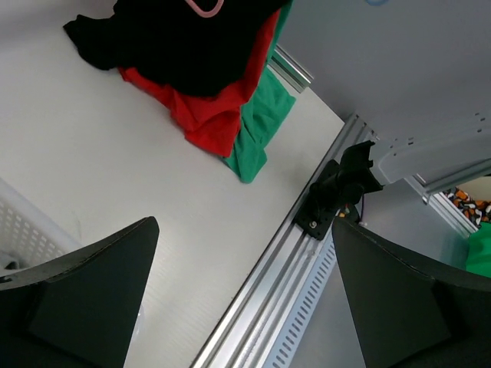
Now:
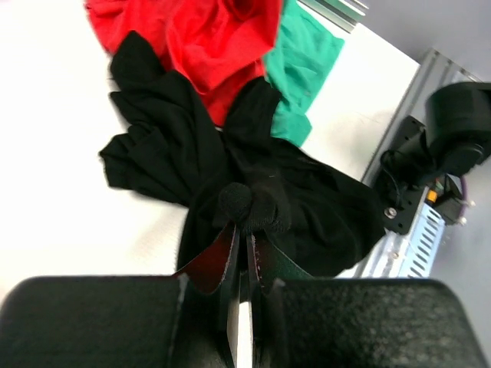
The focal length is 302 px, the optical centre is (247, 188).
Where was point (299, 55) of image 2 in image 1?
[263, 106]
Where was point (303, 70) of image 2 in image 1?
[265, 118]
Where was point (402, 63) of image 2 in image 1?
[333, 120]
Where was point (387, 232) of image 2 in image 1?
[310, 237]
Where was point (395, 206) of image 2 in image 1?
[316, 220]
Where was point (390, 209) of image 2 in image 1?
[313, 222]
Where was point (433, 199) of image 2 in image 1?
[342, 217]
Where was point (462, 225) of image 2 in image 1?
hidden
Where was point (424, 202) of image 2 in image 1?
[336, 219]
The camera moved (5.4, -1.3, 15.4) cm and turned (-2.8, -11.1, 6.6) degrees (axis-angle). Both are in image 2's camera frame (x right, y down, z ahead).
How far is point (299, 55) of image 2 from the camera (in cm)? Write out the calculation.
Match in image 1: (263, 106)
Lens distortion: small
With the camera's turn undone = (263, 106) rotated by (2.8, 11.1, -6.6) degrees = (313, 83)
Shift in y = 83 - 55 = 28 px
Pixels from centre = 83 - 188 = -105 px
Depth = (focal length * move down - pixels from centre * move ahead) / shift = (302 * (-1.3) - (-105) * 15.4) / 28 = (-392.6 - (-1617)) / 28 = 1224.4 / 28 = 43.7 cm
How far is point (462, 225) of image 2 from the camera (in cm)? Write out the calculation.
Match in image 1: hidden, so can't triangulate
Estimated depth ~ 42.3 cm
